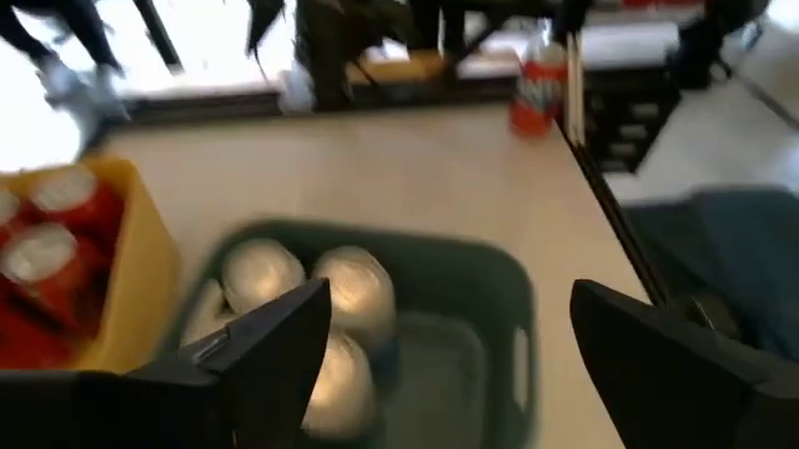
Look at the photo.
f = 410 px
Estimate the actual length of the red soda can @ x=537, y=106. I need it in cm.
Approx. 13.0 cm

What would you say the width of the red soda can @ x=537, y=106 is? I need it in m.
Approx. 0.067 m

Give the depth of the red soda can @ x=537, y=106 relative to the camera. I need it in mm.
Approx. 582 mm

